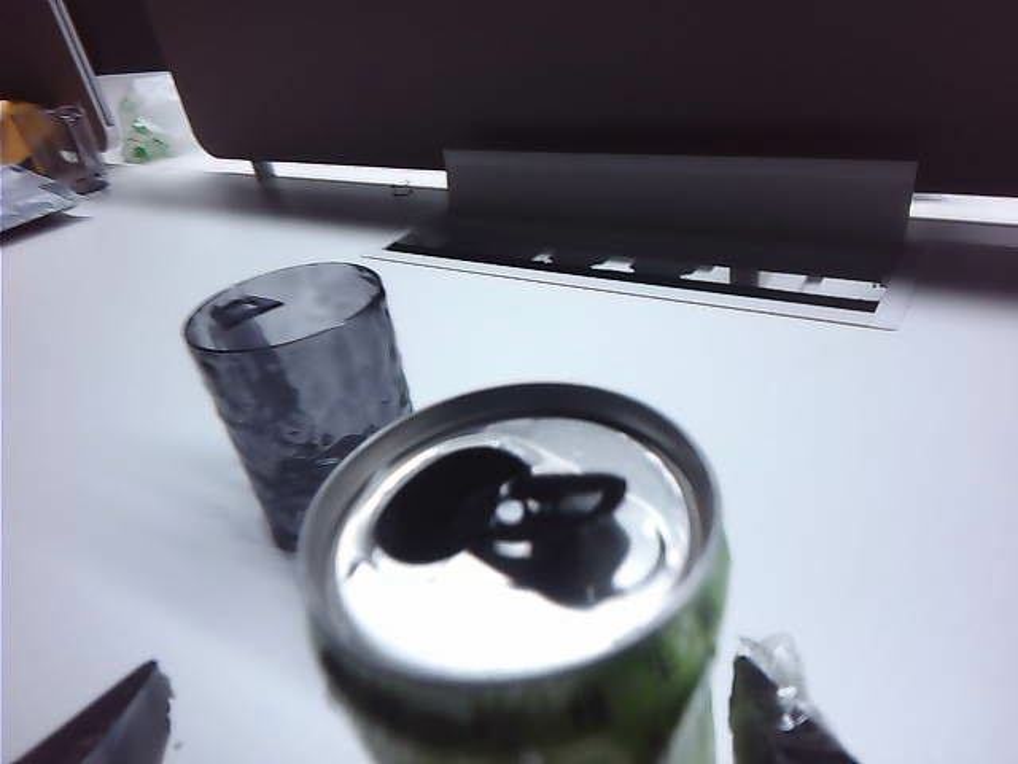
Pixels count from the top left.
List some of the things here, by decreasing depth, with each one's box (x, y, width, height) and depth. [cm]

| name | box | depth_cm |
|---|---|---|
| clear plastic wrapper | [119, 75, 75, 89] | 100.8 |
| black monitor | [0, 0, 115, 150] | 96.6 |
| gray glass cup | [14, 105, 94, 89] | 89.9 |
| black monitor | [148, 0, 870, 196] | 66.0 |
| gray glass cup | [183, 263, 229, 288] | 25.4 |

